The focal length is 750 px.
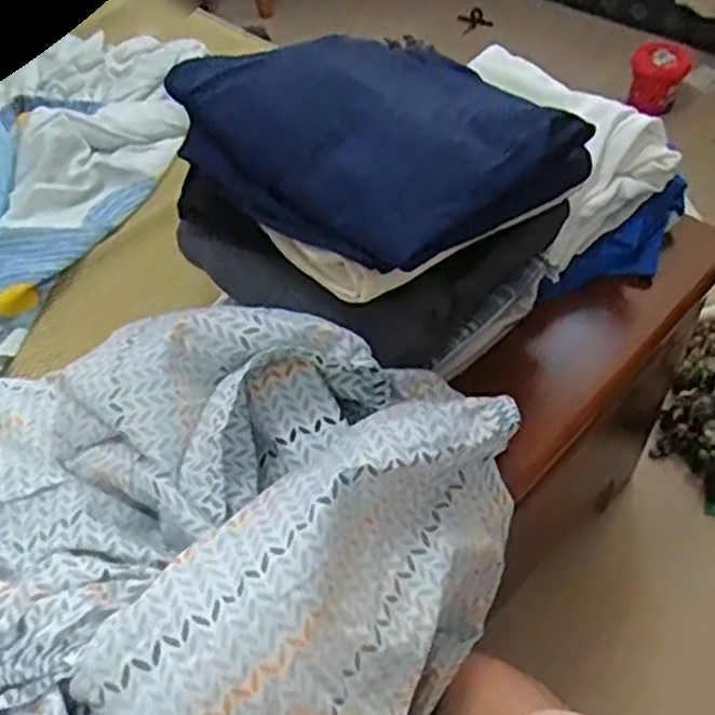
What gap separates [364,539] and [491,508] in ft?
0.482

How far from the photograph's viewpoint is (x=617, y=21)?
6.090 ft

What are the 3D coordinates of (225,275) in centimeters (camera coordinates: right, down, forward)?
(-12.3, -7.6, 69.7)

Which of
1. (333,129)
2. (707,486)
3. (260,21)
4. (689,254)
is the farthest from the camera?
(260,21)

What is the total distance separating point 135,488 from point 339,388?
0.176 meters

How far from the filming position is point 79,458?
0.593 metres

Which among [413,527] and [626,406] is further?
[626,406]

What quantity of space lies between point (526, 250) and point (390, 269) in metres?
0.218

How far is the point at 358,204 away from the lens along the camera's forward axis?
53.7 centimetres

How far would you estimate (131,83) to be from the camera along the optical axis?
106.9 centimetres

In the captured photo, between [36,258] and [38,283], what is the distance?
3.8cm

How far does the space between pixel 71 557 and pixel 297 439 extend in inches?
7.25

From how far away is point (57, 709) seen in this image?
1.513 feet

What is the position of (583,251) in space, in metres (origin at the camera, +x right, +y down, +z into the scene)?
(0.237, -0.112, 0.785)

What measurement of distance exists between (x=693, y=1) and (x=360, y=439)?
1623 millimetres

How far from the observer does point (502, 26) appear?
1960 mm

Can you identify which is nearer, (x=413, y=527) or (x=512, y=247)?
(x=413, y=527)

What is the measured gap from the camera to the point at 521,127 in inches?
22.41

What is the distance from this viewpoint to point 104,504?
1.875 ft

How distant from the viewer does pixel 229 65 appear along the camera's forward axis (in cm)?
60.0

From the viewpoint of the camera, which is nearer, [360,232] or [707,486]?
[360,232]

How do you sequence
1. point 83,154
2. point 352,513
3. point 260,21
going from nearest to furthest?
point 352,513, point 83,154, point 260,21

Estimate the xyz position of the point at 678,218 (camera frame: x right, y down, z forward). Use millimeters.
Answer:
(351, -152, 817)
